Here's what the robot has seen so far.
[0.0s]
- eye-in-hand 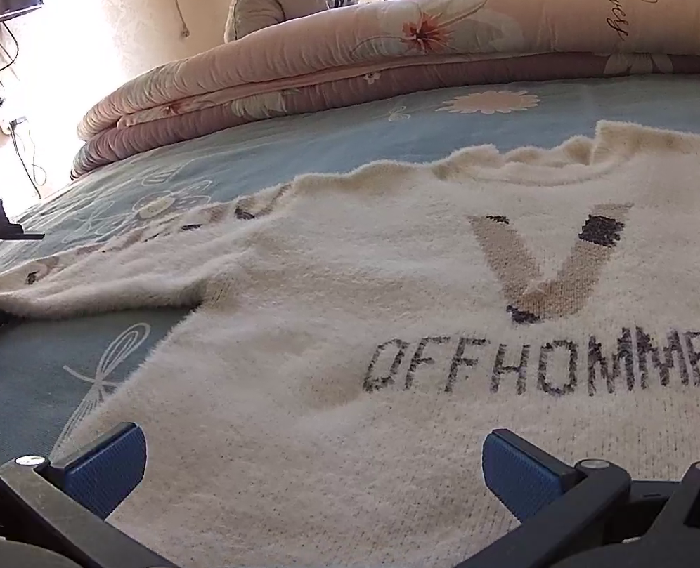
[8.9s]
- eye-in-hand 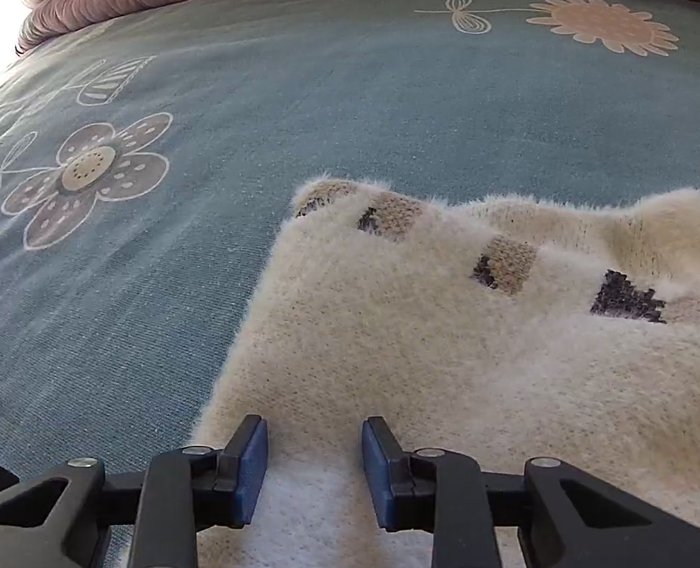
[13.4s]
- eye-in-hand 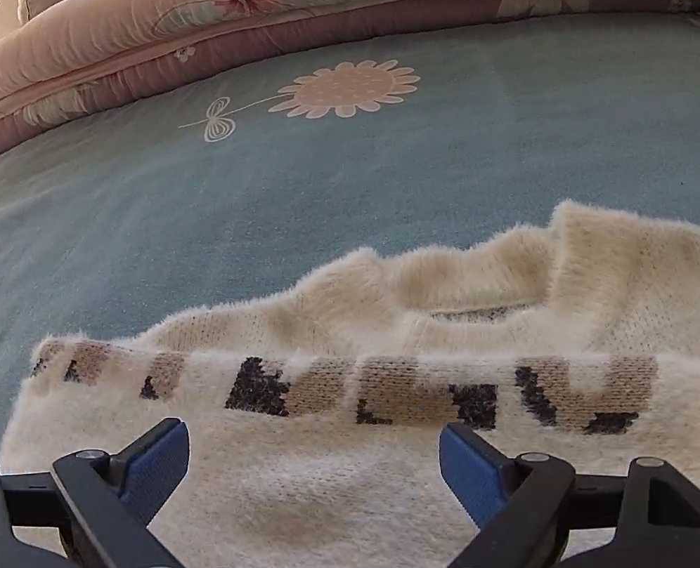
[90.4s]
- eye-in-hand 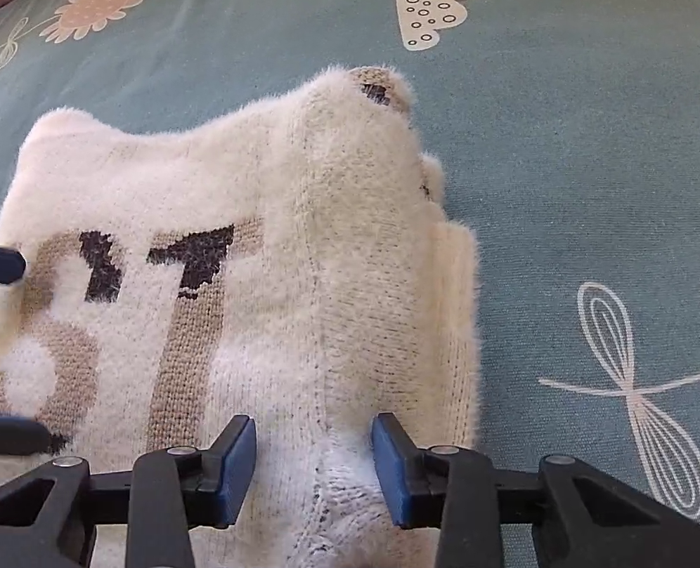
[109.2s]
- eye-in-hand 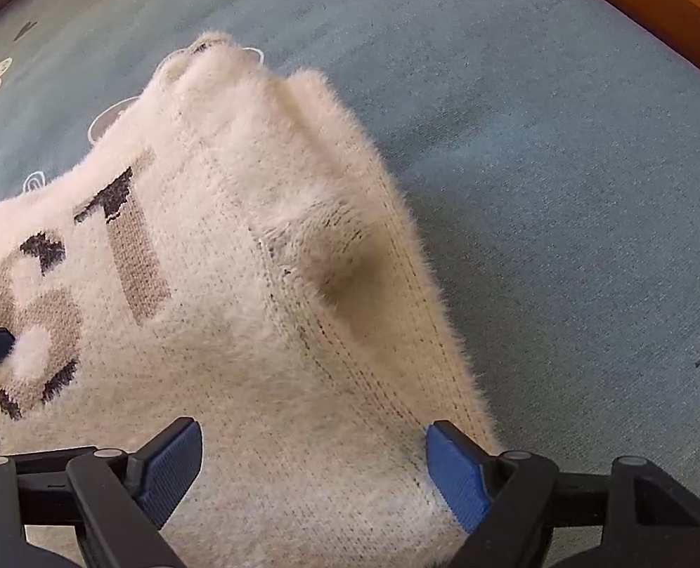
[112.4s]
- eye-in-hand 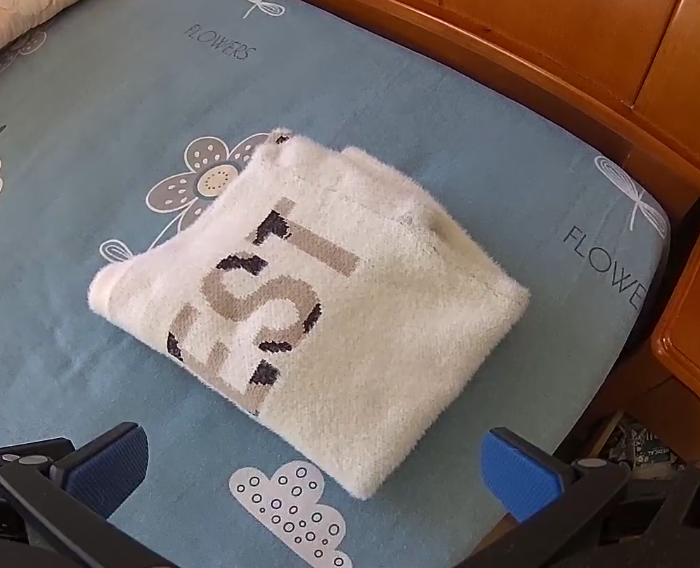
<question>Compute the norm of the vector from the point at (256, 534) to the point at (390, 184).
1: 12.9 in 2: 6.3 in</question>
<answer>1</answer>
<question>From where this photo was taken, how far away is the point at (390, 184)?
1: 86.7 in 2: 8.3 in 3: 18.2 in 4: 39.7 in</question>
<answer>3</answer>
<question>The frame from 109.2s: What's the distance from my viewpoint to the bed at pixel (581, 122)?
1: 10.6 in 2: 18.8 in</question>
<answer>1</answer>
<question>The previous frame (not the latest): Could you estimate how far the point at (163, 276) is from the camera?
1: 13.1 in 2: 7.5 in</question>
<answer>2</answer>
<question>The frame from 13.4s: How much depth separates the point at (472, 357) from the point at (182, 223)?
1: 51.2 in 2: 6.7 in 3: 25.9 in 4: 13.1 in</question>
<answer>2</answer>
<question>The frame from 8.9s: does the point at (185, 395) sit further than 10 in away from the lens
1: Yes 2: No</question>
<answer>2</answer>
